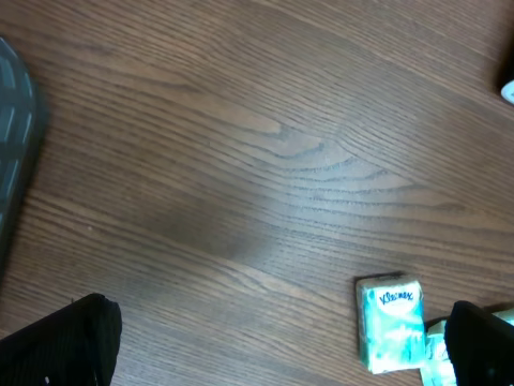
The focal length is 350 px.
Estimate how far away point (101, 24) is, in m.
0.269
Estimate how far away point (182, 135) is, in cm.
28.2
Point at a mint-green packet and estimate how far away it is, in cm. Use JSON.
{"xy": [389, 294], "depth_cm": 28.6}
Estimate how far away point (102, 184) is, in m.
0.276
